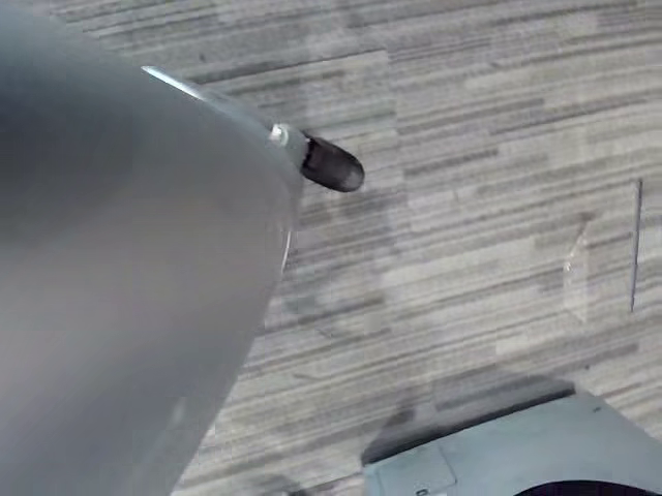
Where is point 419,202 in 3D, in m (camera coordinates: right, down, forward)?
(0.150, -0.101, 0.591)

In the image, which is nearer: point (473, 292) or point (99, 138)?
point (99, 138)

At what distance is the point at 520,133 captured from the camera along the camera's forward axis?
59.1cm

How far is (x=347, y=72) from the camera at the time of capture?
1.717 ft

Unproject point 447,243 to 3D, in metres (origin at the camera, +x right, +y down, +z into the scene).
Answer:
(0.208, -0.023, 0.606)

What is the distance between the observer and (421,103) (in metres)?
0.55

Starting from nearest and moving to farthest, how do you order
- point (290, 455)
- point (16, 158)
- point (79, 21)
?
point (16, 158), point (79, 21), point (290, 455)

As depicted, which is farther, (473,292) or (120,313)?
(473,292)

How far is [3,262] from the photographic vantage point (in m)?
0.08

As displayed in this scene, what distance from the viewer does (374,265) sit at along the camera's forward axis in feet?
1.95

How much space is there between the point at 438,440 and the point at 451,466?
56mm

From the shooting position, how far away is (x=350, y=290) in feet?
1.96

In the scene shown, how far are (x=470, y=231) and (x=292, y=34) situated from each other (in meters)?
0.46

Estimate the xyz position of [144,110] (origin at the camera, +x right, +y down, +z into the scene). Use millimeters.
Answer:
(-83, -61, 132)

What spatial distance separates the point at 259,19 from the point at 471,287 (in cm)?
59.7

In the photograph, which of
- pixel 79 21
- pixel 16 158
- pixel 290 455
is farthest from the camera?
pixel 290 455

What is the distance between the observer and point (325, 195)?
1.855 feet

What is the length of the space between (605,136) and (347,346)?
653 millimetres

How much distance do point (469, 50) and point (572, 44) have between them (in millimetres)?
200

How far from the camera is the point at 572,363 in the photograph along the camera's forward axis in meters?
0.68

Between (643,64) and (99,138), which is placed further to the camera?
(643,64)

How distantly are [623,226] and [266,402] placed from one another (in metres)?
0.82

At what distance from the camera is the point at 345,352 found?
0.62m
